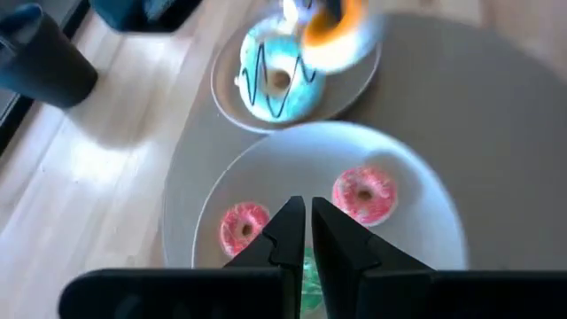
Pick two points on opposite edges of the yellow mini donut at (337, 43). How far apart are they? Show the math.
Real size ≈ 4.2 cm
Edges: (303, 58), (374, 15)
Size in the image = √((374 - 303)² + (58 - 15)²) = 83 px
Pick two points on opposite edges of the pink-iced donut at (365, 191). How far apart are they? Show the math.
Real size ≈ 4.7 cm
Edges: (341, 174), (390, 212)
Size in the image = √((390 - 341)² + (212 - 174)²) = 62 px
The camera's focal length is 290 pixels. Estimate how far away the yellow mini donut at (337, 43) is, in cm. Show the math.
Depth = focal length · real size / size in the image = 290 · 4.2 / 83 = 14.7 cm
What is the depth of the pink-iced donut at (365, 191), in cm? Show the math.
Depth = focal length · real size / size in the image = 290 · 4.7 / 62 = 22.0 cm
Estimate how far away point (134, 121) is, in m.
0.374
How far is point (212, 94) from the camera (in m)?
0.352
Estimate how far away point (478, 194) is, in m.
0.221
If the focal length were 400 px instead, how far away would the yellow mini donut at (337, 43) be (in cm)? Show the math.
Depth = focal length · real size / size in the image = 400 · 4.2 / 83 = 20.2 cm
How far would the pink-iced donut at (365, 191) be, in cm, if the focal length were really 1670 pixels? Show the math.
Depth = focal length · real size / size in the image = 1670 · 4.7 / 62 = 126.6 cm
